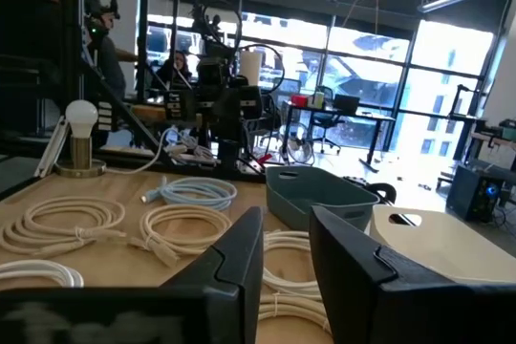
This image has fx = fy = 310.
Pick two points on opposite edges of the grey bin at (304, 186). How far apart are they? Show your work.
Real span ≈ 20.3 cm
Opposite edges: (267, 198), (378, 198)
Span in pixels = 378 - 267 = 111 px
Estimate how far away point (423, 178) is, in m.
3.785
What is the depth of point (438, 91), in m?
4.310
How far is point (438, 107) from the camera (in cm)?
435.2
